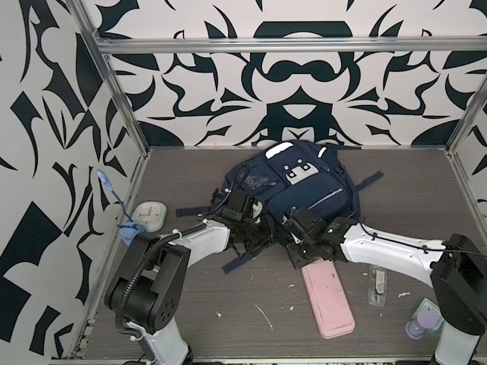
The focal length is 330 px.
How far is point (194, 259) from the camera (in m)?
0.588
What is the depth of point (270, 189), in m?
1.053
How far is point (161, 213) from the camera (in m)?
1.009
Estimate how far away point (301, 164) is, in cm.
112.3
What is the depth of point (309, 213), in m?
0.704
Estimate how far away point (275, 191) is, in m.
1.030
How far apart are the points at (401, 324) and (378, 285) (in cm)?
10.8
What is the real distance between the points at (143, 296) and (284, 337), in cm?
46.2
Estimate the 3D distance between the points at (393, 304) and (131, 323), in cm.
64.7
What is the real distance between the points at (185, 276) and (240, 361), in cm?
39.0
